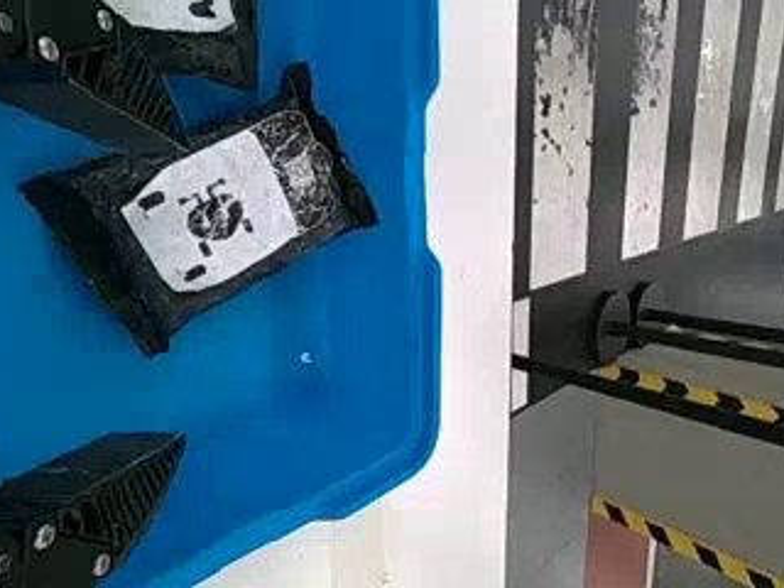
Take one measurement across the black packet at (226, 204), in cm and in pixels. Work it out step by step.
Real span ≈ 12.9 cm
Edges: (85, 271), (339, 151)
Apparent span = √((339 - 85)² + (271 - 151)²) = 281 px
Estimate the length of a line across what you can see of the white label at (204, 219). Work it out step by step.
Real span ≈ 6.7 cm
Edges: (148, 253), (276, 176)
Apparent span = √((276 - 148)² + (253 - 176)²) = 149 px
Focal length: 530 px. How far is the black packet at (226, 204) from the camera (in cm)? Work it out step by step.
Depth = focal length × real span / apparent span = 530 × 12.9 / 281 = 24.3 cm
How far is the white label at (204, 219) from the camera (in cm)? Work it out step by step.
Depth = focal length × real span / apparent span = 530 × 6.7 / 149 = 23.8 cm
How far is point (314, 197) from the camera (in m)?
0.26
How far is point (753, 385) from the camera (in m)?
2.09
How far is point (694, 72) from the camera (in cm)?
258.5
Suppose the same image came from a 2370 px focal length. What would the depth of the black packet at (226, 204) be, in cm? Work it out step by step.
Depth = focal length × real span / apparent span = 2370 × 12.9 / 281 = 108.8 cm
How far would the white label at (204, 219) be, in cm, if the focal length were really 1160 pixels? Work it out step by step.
Depth = focal length × real span / apparent span = 1160 × 6.7 / 149 = 52.2 cm
